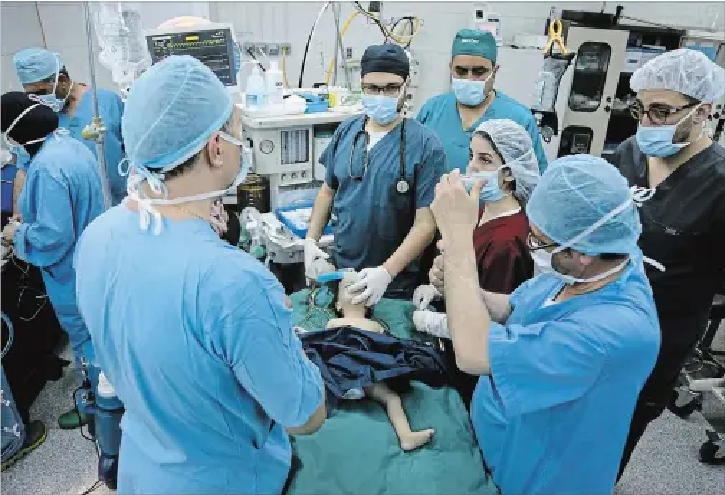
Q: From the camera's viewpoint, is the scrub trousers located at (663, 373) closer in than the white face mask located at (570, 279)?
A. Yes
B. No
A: B
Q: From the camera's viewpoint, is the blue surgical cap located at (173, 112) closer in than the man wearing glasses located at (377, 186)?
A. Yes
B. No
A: A
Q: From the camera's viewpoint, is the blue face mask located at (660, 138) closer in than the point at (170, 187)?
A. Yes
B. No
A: B
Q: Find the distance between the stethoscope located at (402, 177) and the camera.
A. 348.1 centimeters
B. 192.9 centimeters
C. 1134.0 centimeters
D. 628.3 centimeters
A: B
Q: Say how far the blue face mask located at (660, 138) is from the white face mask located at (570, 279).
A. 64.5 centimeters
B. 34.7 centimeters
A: A
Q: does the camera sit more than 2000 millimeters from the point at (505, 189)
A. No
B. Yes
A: A
